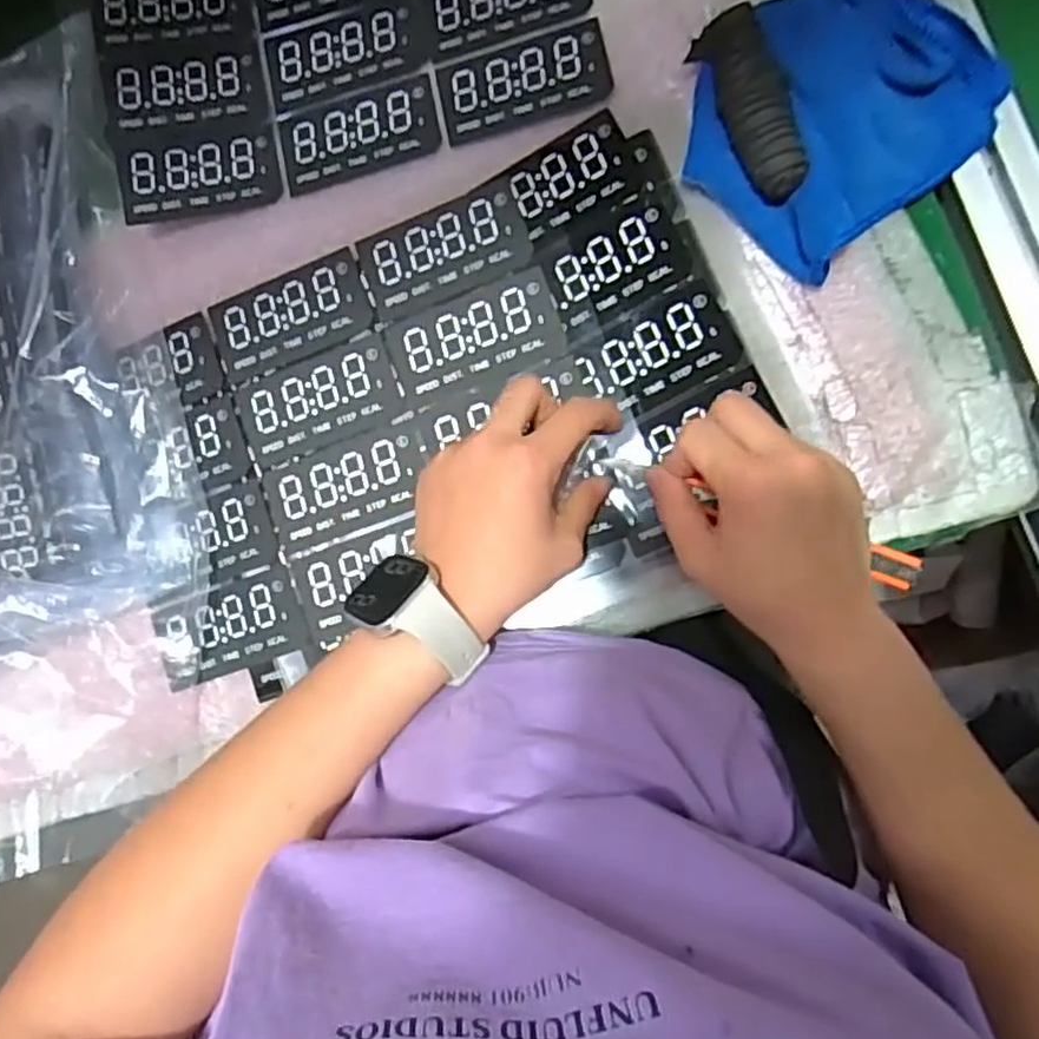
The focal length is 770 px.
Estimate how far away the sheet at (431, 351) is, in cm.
42.8
